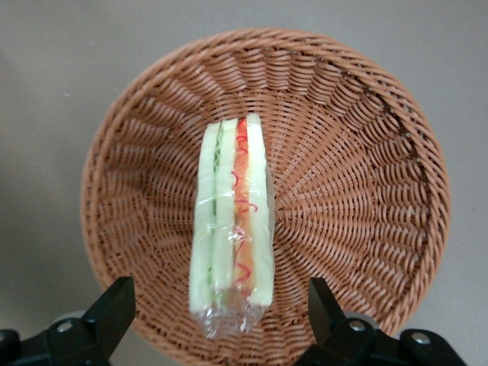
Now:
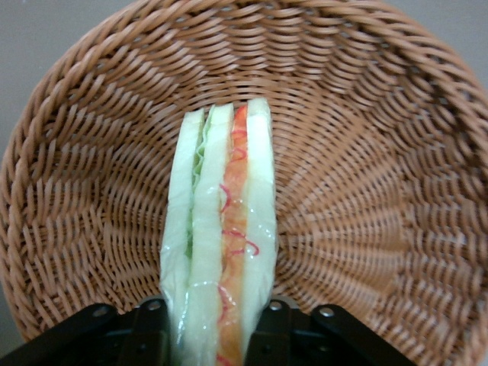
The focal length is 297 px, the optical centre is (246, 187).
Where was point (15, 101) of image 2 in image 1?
[84, 114]
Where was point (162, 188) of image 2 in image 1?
[192, 177]
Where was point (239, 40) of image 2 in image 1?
[246, 70]
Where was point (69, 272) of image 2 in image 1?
[126, 238]
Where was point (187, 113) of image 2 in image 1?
[209, 124]
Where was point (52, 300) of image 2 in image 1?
[117, 256]
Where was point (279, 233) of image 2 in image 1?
[277, 208]
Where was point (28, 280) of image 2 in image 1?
[101, 241]
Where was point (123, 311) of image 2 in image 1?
[162, 269]
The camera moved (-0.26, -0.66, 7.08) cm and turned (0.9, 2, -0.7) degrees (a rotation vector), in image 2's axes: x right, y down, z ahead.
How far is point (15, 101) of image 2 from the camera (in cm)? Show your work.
Match in image 1: (84, 114)
Lens distortion: small
Without the rotation = (84, 114) rotated by (-0.9, -2, 0.7) degrees = (72, 115)
Parallax in x = 72 - 15 = 57 px
Pixels from centre = 72 - 246 = -174 px
Depth = (focal length * move right - pixels from centre * move ahead) / parallax = (297 * (-0.26) - (-174) * 7.08) / 57 = (-77.22 - (-1231.92)) / 57 = 1154.7 / 57 = 20.3 cm
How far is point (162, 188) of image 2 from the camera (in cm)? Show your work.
Match in image 1: (192, 177)
Lens distortion: small
Without the rotation = (192, 177) rotated by (-0.9, -2, 0.7) degrees = (181, 181)
Parallax in x = 181 - 162 = 19 px
Pixels from centre = 181 - 246 = -65 px
Depth = (focal length * move right - pixels from centre * move ahead) / parallax = (297 * (-0.26) - (-65) * 7.08) / 19 = (-77.22 - (-460.2)) / 19 = 382.98 / 19 = 20.2 cm
